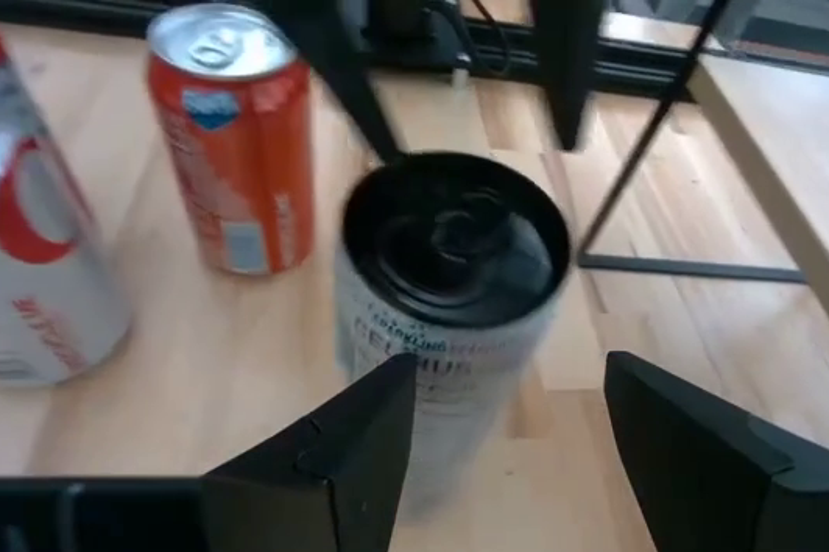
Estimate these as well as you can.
Along the gripper's forward direction, how far do the fingertips have left to the silver Diet Coke can at pixel <52, 311>, in metres? Answer in JSON. -> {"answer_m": 0.082}
Left or right: where is the silver Diet Coke can at pixel <52, 311> relative to the jaws? Answer in JSON. -> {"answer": "left"}
